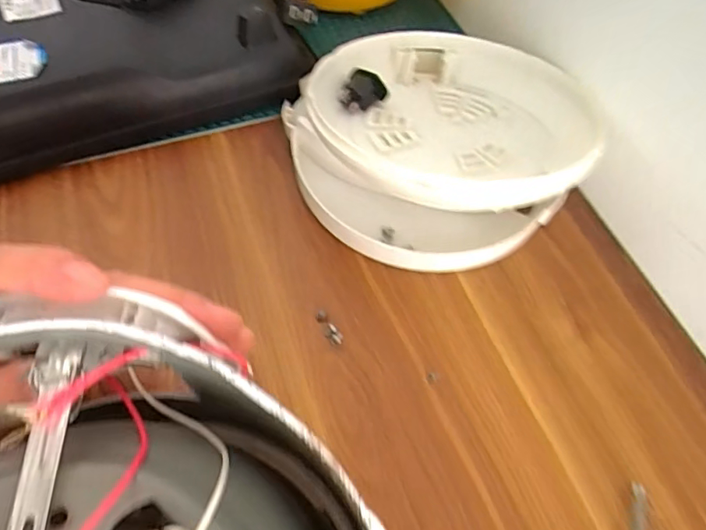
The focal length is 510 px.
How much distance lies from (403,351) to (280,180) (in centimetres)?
17.5

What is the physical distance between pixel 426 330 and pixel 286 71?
24.6cm

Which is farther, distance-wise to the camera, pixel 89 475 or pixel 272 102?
pixel 272 102

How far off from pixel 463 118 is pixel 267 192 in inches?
6.41

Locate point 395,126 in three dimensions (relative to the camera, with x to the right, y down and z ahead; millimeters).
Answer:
(31, -102, 378)

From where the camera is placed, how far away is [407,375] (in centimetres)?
32.6

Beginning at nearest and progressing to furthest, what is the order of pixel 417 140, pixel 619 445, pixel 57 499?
pixel 57 499 < pixel 619 445 < pixel 417 140

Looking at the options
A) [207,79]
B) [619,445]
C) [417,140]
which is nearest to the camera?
[619,445]

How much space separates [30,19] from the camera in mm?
411

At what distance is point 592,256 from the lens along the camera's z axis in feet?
1.262

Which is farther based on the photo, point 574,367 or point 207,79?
point 207,79

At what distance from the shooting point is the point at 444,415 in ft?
1.042

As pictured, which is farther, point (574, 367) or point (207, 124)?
point (207, 124)

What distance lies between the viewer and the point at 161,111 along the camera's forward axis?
416mm

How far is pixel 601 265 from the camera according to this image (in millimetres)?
381

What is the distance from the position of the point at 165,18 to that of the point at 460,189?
29.8 cm

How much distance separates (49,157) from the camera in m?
0.402

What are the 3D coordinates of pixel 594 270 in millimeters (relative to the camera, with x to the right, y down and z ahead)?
(178, 4, 378)

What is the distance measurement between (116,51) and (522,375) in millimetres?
385

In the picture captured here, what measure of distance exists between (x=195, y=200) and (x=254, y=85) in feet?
0.366

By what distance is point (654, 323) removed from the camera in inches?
14.23

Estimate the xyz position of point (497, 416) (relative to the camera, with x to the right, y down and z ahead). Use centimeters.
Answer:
(9.1, 9.5, 32.3)

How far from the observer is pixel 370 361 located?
0.330 meters
